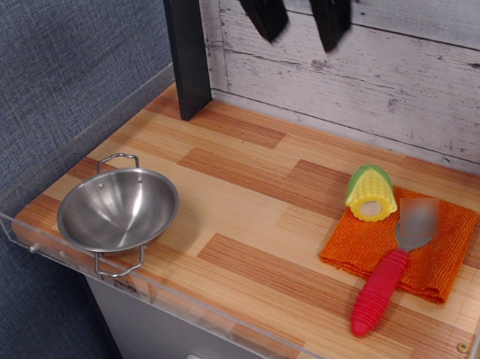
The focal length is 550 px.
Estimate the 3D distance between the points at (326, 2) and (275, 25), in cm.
7.7
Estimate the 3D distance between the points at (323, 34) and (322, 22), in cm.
1.1
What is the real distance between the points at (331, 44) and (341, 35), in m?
0.016
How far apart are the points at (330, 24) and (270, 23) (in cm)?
6.6
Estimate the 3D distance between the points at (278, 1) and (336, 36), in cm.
6.7
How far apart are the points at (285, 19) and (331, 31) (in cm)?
6.9
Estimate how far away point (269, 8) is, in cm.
40.6
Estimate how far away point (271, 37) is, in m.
0.417
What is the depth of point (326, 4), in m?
0.349
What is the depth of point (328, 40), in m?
0.378
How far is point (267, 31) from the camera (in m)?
0.411
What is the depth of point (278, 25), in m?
0.420
